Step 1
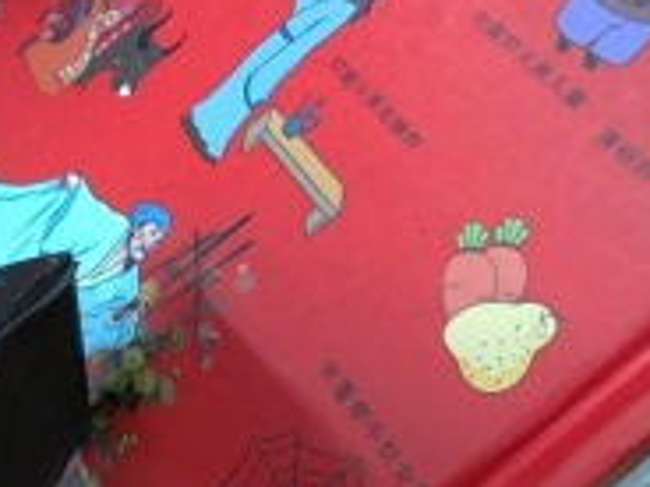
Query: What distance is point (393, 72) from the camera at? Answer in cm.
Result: 9.5 centimeters.
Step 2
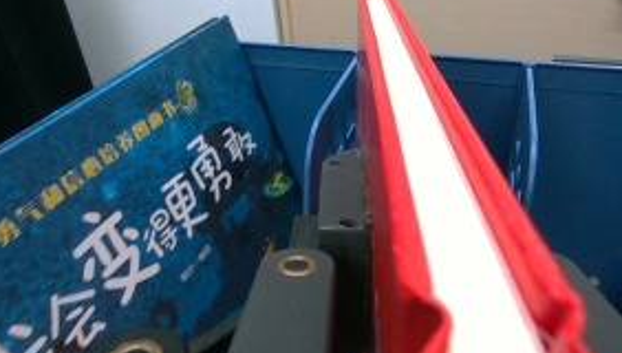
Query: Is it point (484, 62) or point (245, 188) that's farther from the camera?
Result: Point (245, 188).
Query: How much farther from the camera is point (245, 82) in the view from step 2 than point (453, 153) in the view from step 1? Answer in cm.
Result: 17.9 centimeters.
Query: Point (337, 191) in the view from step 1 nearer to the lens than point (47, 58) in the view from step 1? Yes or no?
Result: Yes.
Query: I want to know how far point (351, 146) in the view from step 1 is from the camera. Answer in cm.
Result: 9.3 centimeters.
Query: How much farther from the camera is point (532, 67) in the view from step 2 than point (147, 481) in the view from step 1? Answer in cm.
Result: 12.6 centimeters.
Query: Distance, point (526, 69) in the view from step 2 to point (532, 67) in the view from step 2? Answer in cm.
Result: 0.5 centimeters.
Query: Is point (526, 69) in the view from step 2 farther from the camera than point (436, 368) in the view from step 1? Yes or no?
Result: Yes.
